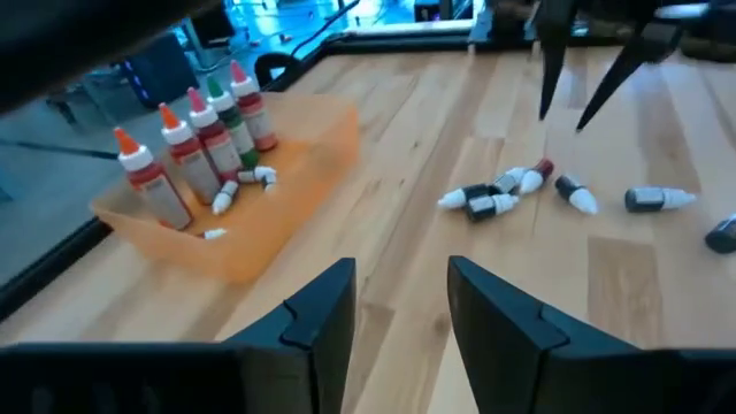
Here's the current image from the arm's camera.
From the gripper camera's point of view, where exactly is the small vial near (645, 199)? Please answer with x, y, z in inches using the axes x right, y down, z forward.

9.1, -0.4, 12.2

